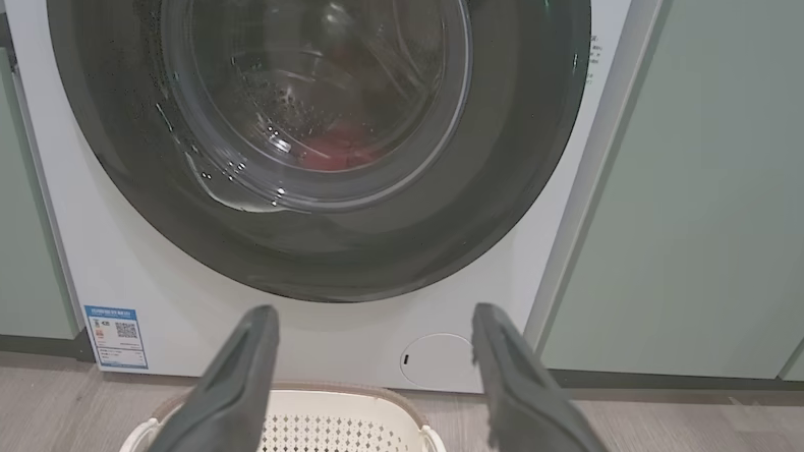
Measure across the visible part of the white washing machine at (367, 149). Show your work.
Actual size ≈ 61.1 cm
Edge pixels: (38, 149), (583, 149)
Size in the image = 583 - 38 = 545 px
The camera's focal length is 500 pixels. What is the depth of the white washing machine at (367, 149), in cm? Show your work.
Depth = focal length × actual size / size in the image = 500 × 61.1 / 545 = 56.1 cm
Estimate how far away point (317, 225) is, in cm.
57.2
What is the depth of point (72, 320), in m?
0.699
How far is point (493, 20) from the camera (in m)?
0.468
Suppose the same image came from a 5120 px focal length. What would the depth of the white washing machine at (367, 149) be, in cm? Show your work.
Depth = focal length × actual size / size in the image = 5120 × 61.1 / 545 = 574.0 cm
